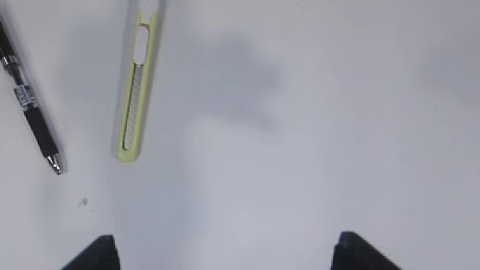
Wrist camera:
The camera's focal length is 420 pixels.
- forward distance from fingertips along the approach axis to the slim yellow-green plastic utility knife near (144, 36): 22.9 cm.
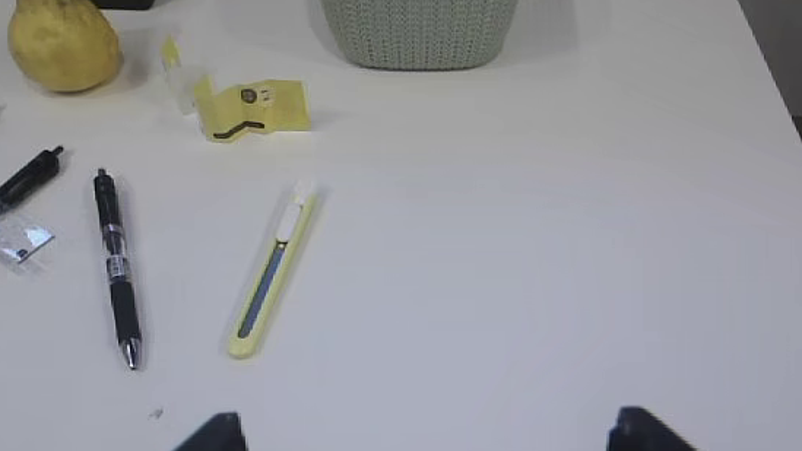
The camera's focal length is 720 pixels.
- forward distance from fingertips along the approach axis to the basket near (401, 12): 41.2 cm.
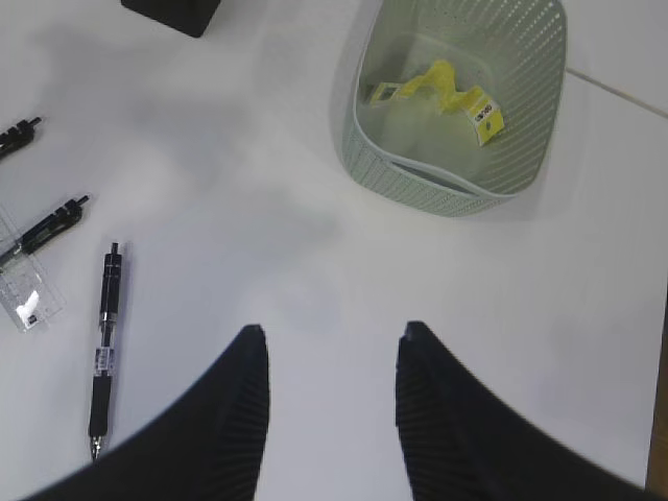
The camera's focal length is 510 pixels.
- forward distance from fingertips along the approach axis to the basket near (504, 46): 40.6 cm.
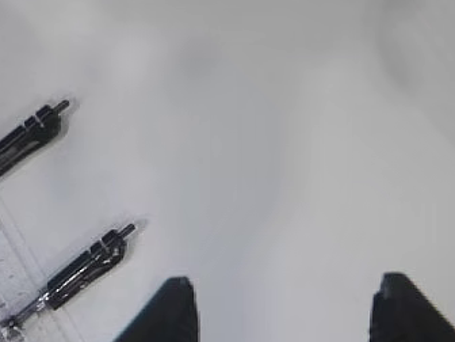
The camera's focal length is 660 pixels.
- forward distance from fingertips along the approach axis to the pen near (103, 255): 19.3 cm.
